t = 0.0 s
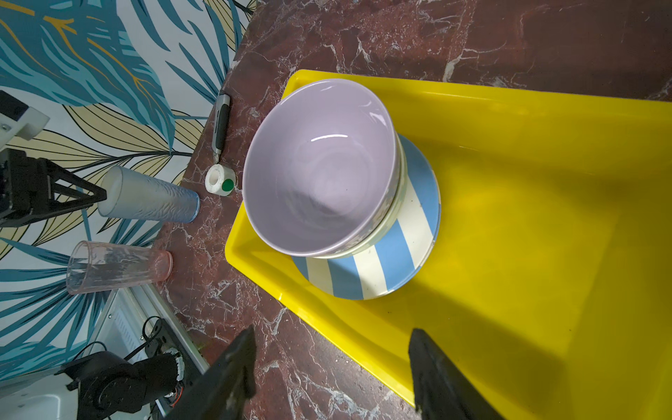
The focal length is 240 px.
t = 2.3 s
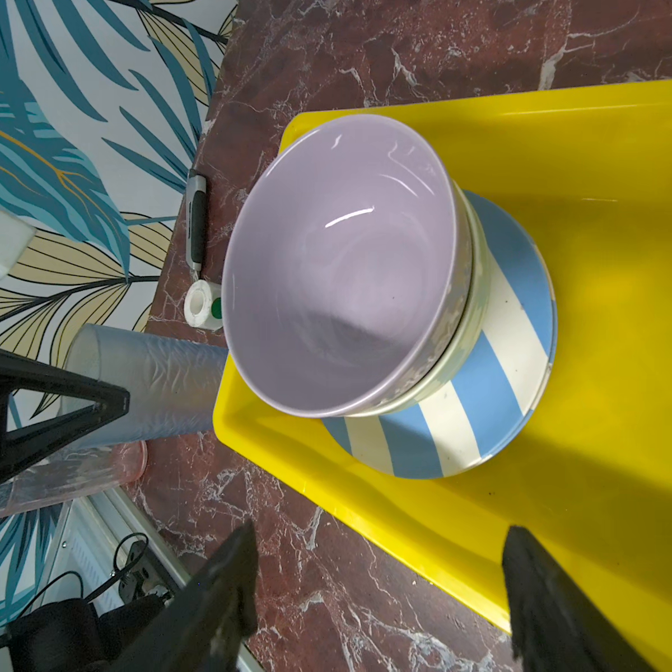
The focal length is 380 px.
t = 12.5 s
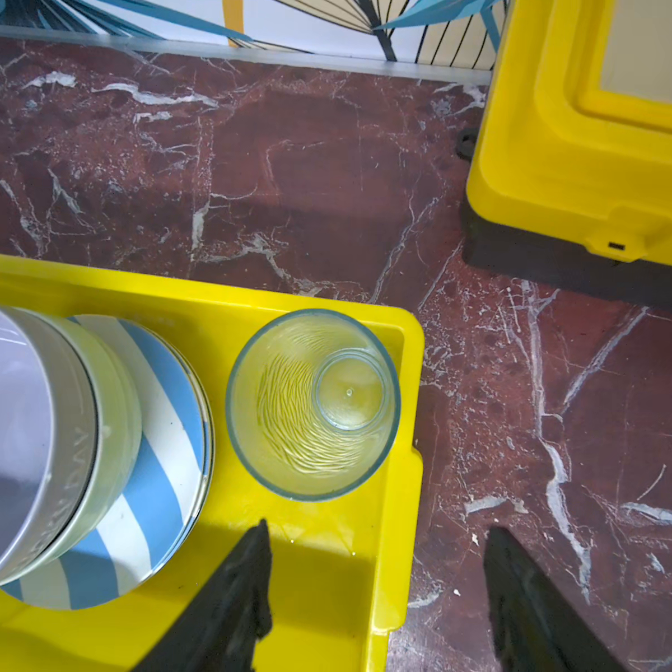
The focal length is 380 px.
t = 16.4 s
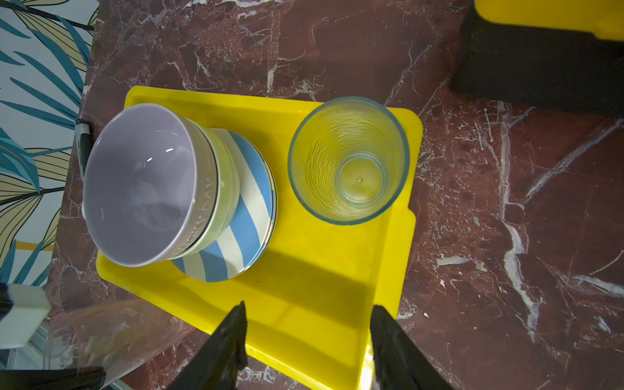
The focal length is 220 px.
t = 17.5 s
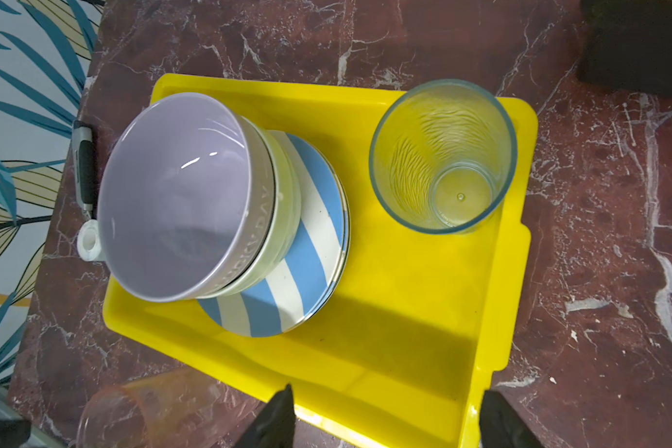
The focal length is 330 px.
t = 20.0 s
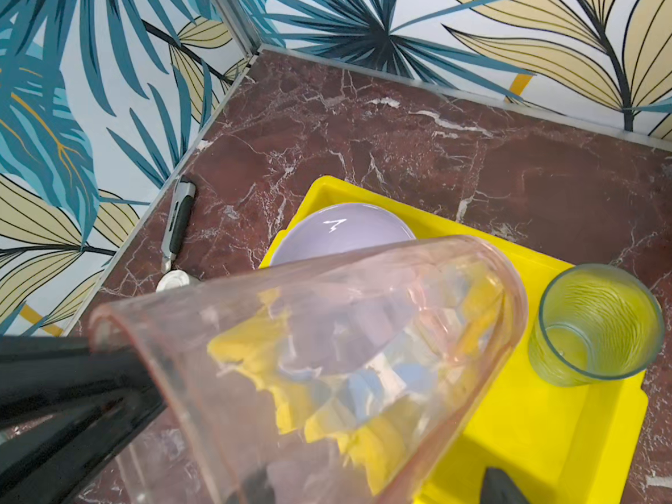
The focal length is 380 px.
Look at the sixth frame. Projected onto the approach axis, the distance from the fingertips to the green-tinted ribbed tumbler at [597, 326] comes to 24.8 centimetres.
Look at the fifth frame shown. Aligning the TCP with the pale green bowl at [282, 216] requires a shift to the left.
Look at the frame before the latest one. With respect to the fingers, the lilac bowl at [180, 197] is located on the left.
